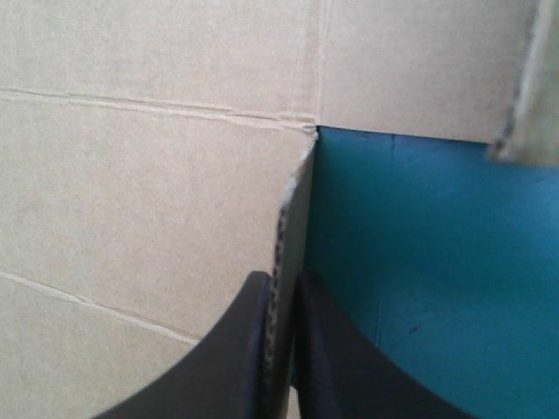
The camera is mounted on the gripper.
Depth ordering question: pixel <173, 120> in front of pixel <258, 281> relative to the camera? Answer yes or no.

No

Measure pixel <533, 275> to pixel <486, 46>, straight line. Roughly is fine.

72 mm

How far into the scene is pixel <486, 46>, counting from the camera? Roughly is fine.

132 mm

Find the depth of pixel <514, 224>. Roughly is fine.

135 mm

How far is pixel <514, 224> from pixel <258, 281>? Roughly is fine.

83 mm

